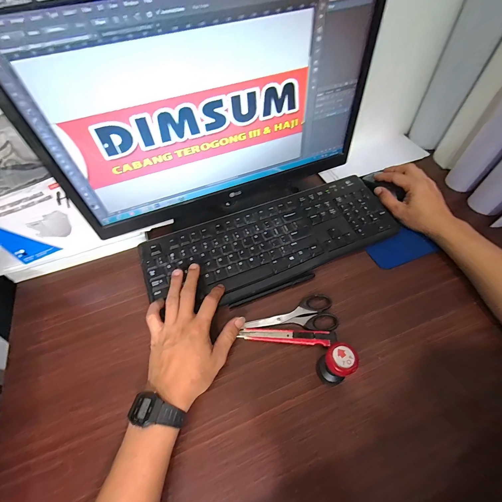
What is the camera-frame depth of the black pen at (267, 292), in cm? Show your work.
Opposite edges: (228, 306), (314, 274)
Physical size across the view ≈ 14.8 cm
Size in the image = √((314 - 228)² + (306 - 274)²) = 92 px
Focal length ≈ 260 px
Depth = focal length × physical size / size in the image = 260 × 14.8 / 92 = 41.8 cm
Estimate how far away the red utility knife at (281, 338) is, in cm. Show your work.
Opposite edges: (239, 332), (336, 340)
Physical size across the view ≈ 14.0 cm
Size in the image = √((336 - 239)² + (340 - 332)²) = 97 px
Depth = focal length × physical size / size in the image = 260 × 14.0 / 97 = 37.5 cm
